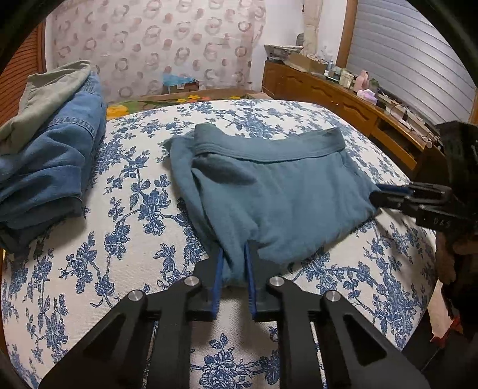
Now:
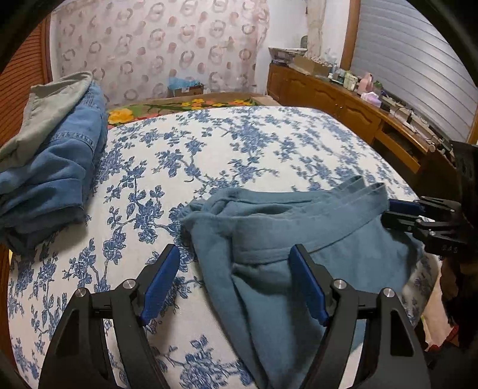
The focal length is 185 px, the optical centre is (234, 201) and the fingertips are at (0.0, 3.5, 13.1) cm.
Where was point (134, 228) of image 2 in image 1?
[139, 219]
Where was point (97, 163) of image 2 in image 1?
[95, 154]
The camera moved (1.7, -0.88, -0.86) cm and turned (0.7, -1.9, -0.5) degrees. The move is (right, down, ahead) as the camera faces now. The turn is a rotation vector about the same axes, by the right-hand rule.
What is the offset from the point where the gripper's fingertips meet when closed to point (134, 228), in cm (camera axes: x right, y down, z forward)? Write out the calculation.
In image 1: (139, 219)
Lens distortion: too large to triangulate
Depth by eye ≈ 15.7 cm
Right of the camera ≈ -9.6 cm
Down from the camera ≈ 2.6 cm
From the fingertips = (right, down, depth) - fingertips = (-9.6, 2.6, 15.7) - (0.0, 3.5, 13.1) = (-9.6, -0.9, 2.6) cm
Would the fingertips close on that exact spot? no
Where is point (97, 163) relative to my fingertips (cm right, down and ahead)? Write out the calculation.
In image 1: (95, 154)
Lens distortion: too large to triangulate
Depth by eye ≈ 20.7 cm
Right of the camera ≈ -19.8 cm
Down from the camera ≈ -5.4 cm
From the fingertips = (right, down, depth) - fingertips = (-19.8, -5.4, 20.7) - (0.0, 3.5, 13.1) = (-19.8, -8.9, 7.6) cm
Would the fingertips close on that exact spot? no
